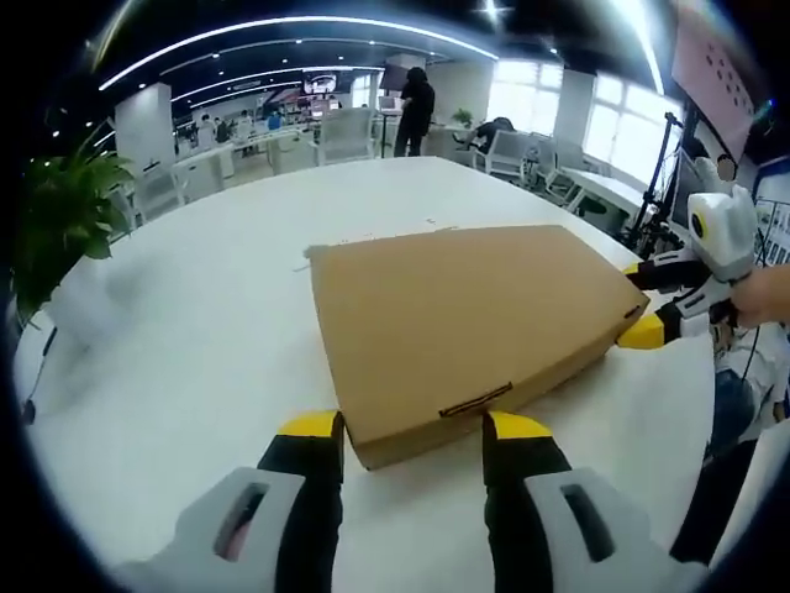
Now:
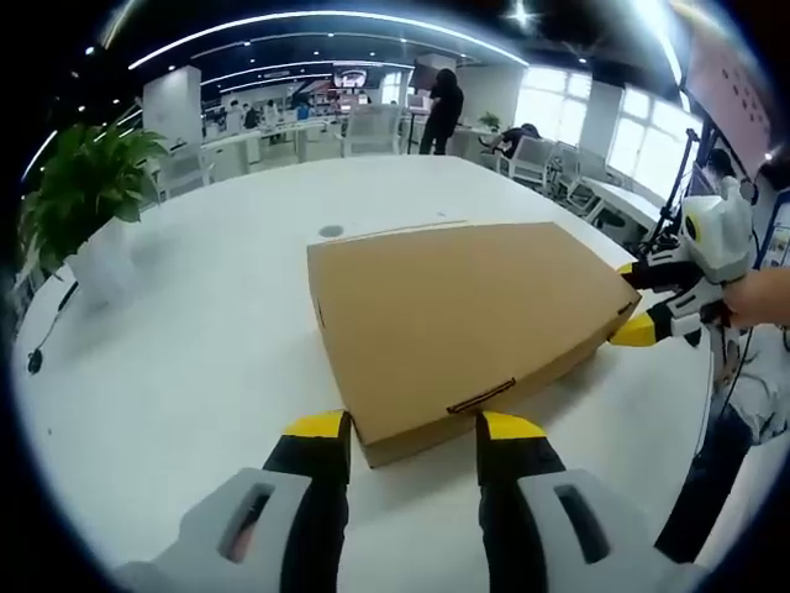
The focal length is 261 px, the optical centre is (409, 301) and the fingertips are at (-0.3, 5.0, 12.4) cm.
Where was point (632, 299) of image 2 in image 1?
[640, 302]
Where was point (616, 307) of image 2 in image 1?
[623, 310]
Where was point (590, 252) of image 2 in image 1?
[596, 254]
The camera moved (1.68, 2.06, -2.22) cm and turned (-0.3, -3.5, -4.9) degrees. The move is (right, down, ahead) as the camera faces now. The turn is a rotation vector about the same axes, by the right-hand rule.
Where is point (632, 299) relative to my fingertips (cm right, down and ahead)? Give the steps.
Match in image 1: (640, 302)
Lens distortion: too large to triangulate
Estimated depth ≈ 18.6 cm
Right of the camera ≈ 21.9 cm
Down from the camera ≈ -0.2 cm
From the fingertips = (right, down, depth) - fingertips = (21.9, -0.2, 18.6) - (-0.3, 5.0, 12.4) = (22.2, -5.2, 6.2) cm
Would closing now pinch that exact spot? no
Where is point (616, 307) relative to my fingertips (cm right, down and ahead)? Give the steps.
Match in image 1: (623, 310)
Lens distortion: too large to triangulate
Estimated depth ≈ 17.4 cm
Right of the camera ≈ 18.0 cm
Down from the camera ≈ 0.5 cm
From the fingertips = (right, down, depth) - fingertips = (18.0, 0.5, 17.4) - (-0.3, 5.0, 12.4) = (18.3, -4.5, 5.0) cm
Would closing now pinch that exact spot? no
